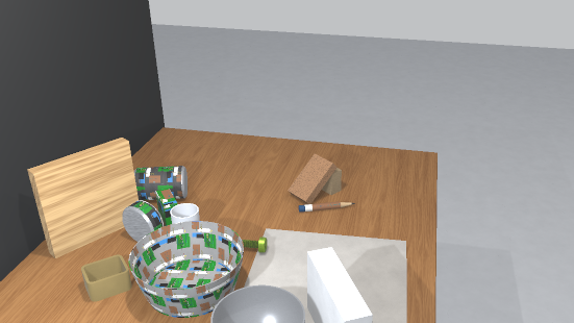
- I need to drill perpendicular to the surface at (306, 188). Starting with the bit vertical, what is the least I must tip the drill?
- about 40°
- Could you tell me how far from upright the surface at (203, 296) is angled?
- about 14°
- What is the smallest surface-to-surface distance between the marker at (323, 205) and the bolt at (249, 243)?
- about 14.0 cm
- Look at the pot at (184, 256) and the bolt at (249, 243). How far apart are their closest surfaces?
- about 4.2 cm
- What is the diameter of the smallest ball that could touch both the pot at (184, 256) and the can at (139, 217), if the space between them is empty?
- about 5.3 cm
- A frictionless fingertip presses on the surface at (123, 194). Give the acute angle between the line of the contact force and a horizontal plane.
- about 0°
